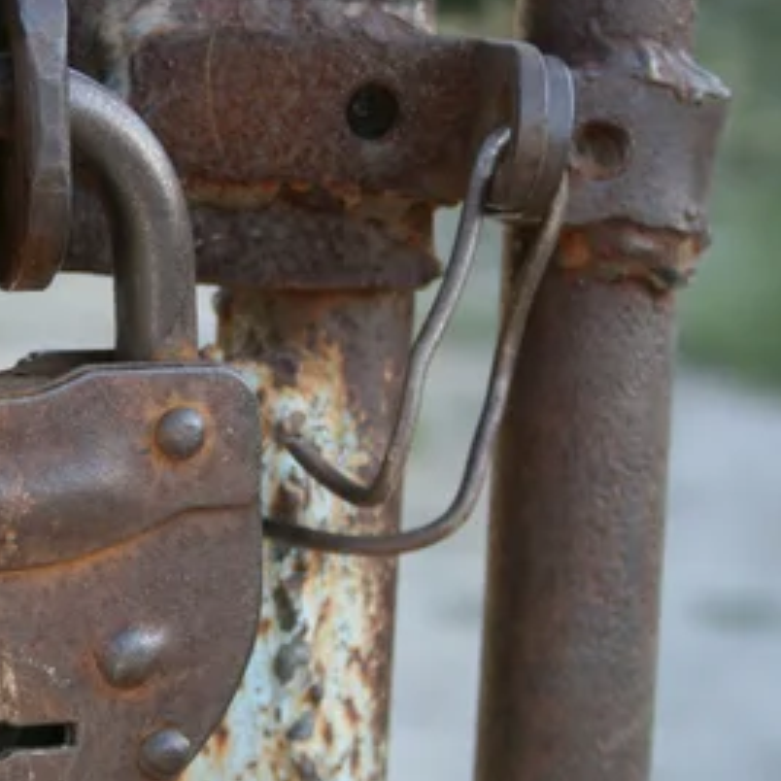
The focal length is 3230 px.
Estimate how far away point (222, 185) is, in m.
0.55
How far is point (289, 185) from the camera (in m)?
0.55
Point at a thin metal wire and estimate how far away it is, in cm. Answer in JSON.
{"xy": [482, 426], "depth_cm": 54.1}
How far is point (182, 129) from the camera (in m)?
0.55
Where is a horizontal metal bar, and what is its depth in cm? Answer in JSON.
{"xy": [179, 39], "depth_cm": 54.5}
